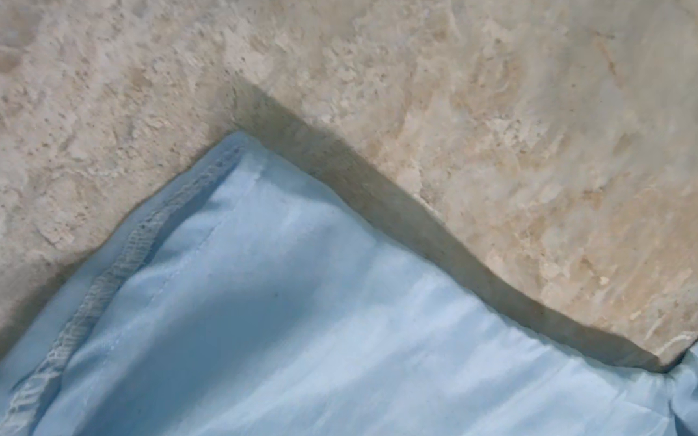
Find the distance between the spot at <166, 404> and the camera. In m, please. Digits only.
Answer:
0.153
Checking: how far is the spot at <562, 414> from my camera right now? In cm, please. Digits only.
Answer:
26.0
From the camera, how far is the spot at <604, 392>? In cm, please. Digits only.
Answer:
25.6
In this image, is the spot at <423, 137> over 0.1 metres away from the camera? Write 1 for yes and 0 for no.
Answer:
1
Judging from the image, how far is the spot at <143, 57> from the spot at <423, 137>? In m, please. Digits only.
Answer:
0.092
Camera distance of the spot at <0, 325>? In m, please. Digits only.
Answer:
0.155
